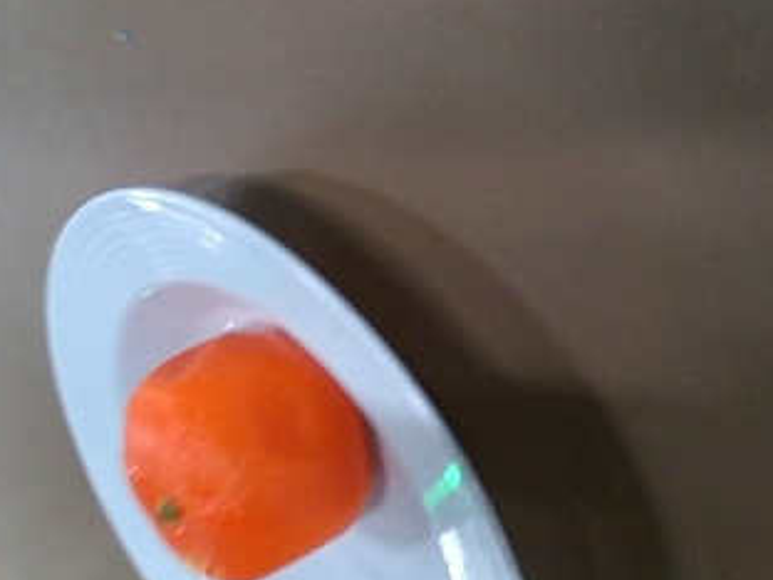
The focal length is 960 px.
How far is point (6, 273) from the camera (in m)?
0.44
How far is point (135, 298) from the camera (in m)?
0.30
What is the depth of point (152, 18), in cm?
28.2
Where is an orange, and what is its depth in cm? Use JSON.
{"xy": [246, 444], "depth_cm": 25.8}
